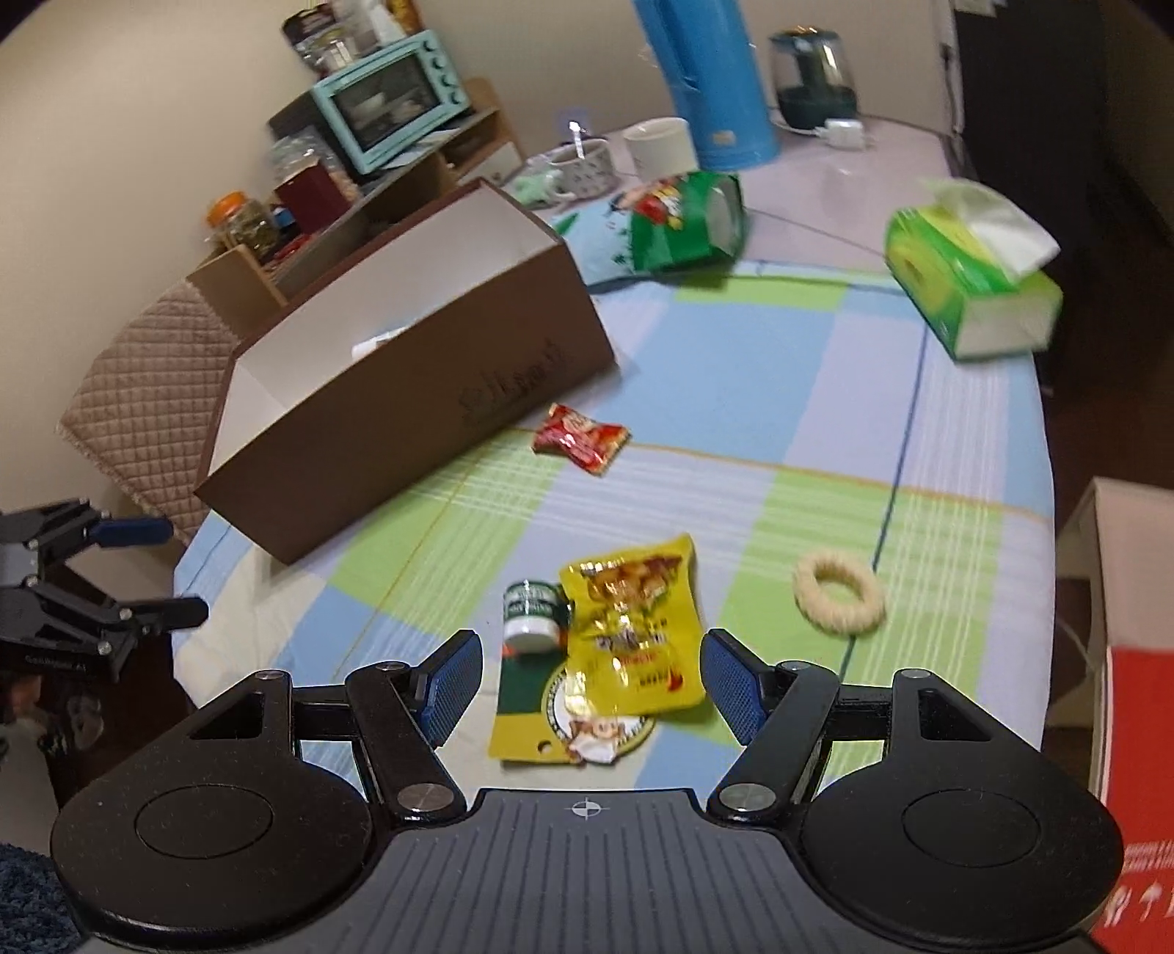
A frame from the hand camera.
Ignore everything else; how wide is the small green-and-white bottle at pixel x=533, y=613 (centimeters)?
3.7 cm
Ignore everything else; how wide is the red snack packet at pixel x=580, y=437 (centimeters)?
3.4 cm
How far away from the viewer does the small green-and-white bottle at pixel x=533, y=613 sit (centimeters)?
29.6 cm
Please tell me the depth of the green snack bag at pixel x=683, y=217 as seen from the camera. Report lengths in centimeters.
42.5 cm
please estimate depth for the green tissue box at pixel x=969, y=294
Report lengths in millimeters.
277 mm
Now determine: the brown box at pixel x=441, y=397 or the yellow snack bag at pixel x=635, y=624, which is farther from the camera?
The brown box
